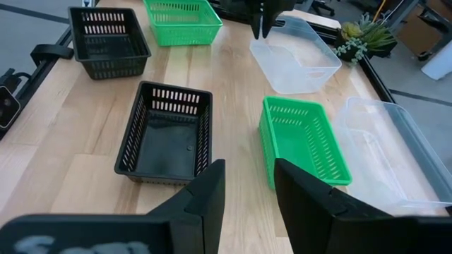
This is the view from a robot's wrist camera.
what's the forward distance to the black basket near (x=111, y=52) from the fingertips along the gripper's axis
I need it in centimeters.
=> 36.4
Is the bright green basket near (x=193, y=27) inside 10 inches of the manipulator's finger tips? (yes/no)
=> No.
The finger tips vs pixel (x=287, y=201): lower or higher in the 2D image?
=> Higher.
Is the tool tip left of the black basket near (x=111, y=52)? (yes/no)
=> No.
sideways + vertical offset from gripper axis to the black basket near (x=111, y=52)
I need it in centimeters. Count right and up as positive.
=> (-23.3, 3.8)
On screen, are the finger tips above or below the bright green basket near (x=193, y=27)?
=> Below.
